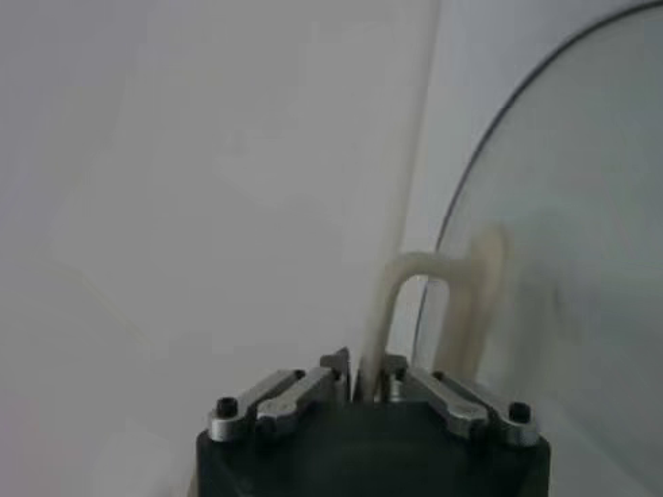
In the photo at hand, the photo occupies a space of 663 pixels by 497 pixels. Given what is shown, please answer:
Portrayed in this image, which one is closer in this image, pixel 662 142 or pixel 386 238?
pixel 662 142

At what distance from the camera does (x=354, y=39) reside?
0.389 m

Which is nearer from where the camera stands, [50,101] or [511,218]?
[511,218]

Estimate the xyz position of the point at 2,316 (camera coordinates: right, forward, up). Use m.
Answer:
(-0.316, 0.431, -0.065)

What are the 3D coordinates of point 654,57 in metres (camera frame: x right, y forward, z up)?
(0.106, 0.141, 0.062)

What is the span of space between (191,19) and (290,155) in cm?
13.9

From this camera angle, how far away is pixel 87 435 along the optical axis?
0.476 m

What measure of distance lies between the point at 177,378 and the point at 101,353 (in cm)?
7.8

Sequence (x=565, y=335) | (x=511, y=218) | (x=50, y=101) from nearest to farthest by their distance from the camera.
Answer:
(x=565, y=335)
(x=511, y=218)
(x=50, y=101)

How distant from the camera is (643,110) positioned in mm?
143

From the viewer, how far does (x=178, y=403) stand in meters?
0.474

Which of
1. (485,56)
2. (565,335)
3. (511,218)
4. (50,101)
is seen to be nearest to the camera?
(565,335)

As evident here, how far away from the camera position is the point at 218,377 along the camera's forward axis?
469mm

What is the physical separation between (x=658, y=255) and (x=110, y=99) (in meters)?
0.408

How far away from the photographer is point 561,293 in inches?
6.94

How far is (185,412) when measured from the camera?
478 mm

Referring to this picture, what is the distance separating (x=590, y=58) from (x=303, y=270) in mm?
317

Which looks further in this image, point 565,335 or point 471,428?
point 565,335

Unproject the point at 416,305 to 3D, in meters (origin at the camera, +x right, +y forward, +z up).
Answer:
(0.073, 0.378, -0.049)

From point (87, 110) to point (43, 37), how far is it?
0.062 metres

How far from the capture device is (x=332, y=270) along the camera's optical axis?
44.6 centimetres

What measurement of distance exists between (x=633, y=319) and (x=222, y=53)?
364 mm

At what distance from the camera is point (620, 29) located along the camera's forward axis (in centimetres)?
15.7
